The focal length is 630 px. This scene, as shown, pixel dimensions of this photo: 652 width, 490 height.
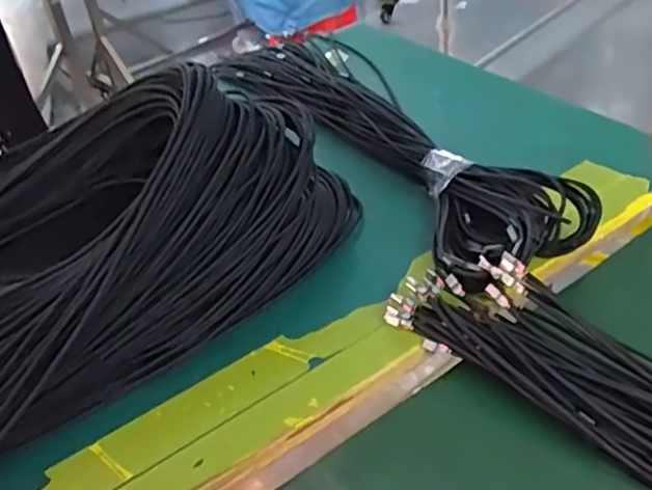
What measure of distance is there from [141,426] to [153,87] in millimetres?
294

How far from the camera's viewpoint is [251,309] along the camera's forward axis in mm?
530

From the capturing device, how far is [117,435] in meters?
0.47

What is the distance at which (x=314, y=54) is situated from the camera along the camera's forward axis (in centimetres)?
91.5

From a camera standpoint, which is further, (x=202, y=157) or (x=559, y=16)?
(x=559, y=16)

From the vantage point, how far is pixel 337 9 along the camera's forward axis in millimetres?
2397

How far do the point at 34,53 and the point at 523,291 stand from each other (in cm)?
231.6

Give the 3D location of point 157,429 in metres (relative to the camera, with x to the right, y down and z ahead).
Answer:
(-0.126, 0.137, 0.471)

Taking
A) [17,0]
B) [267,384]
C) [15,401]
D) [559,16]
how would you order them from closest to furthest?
[15,401]
[267,384]
[17,0]
[559,16]

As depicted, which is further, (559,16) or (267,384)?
(559,16)

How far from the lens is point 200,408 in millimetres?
479

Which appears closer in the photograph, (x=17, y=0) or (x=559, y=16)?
(x=17, y=0)

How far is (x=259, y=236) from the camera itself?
1.713 ft

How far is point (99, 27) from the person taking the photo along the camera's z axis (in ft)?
8.00

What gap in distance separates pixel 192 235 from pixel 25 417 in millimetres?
175

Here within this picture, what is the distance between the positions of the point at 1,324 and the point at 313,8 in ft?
6.79

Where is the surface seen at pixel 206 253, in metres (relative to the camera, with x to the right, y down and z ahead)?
(-0.095, 0.007, 0.501)

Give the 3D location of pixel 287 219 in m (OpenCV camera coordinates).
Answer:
(-0.033, -0.022, 0.539)

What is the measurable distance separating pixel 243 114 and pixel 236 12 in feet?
7.41

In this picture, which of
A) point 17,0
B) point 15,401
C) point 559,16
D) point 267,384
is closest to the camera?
point 15,401

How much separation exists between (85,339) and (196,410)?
9.7 cm

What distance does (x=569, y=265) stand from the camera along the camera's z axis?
1.863 ft

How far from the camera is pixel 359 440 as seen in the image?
0.47 m
